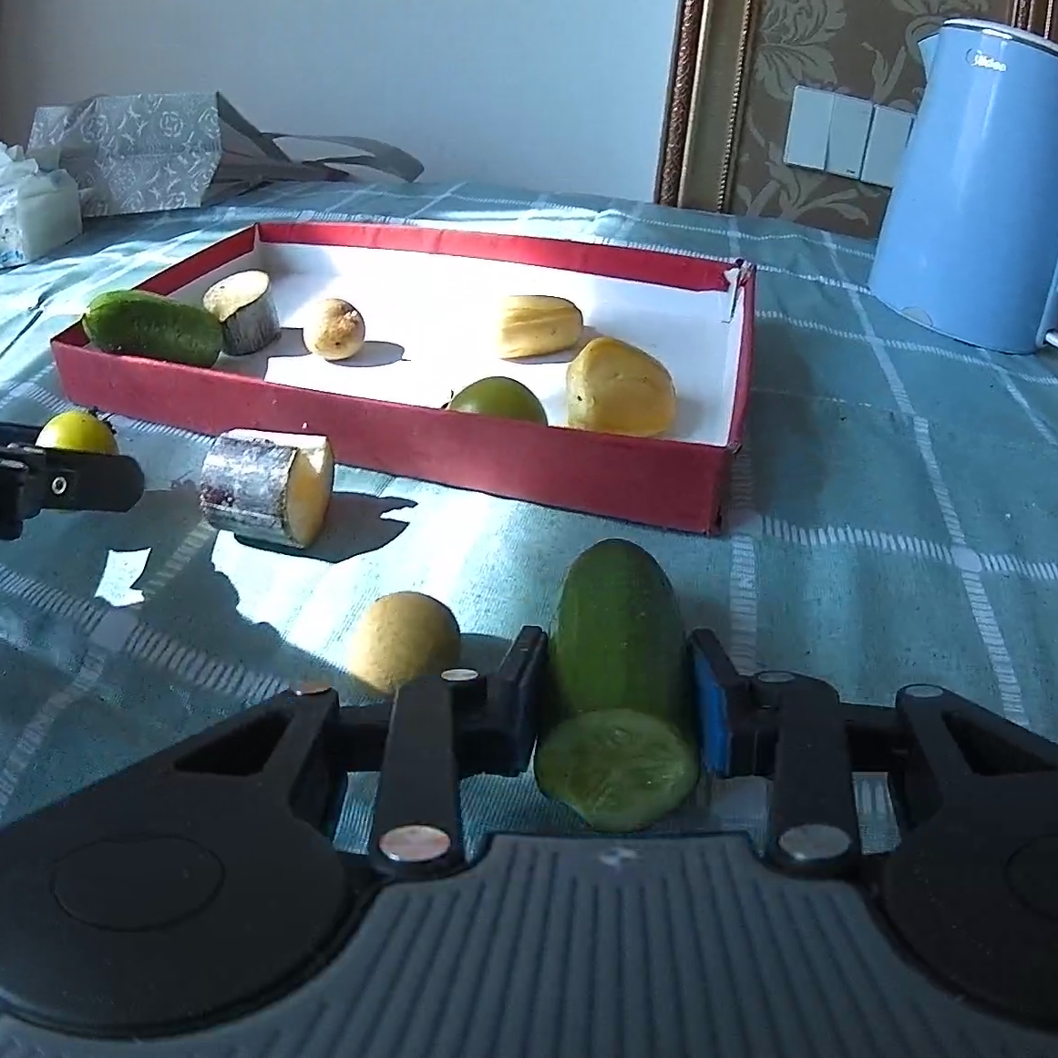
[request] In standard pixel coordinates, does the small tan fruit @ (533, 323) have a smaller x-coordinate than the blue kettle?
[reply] yes
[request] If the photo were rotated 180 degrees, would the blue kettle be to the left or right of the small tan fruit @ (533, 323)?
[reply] left
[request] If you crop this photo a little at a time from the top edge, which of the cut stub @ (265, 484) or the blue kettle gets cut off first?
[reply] the blue kettle
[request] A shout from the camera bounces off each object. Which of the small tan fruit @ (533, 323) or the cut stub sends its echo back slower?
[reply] the small tan fruit
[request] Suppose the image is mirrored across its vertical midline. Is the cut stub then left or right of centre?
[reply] right
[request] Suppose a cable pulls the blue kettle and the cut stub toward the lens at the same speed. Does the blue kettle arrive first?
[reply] no
